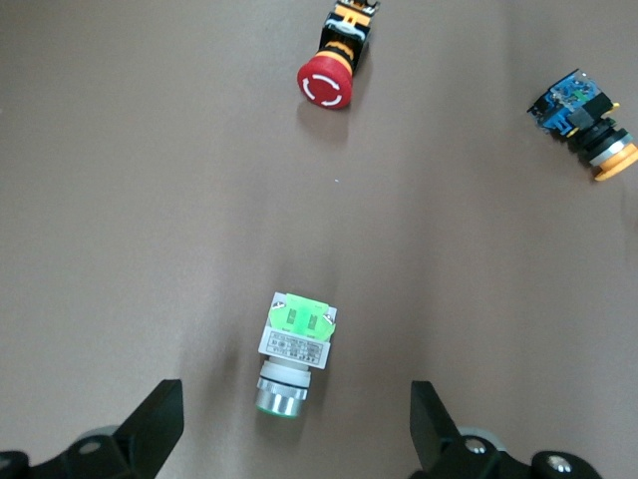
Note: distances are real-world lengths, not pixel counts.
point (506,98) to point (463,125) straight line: 0.049m
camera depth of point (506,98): 0.305m
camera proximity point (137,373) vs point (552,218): Point (137,373)
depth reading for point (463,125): 0.293m
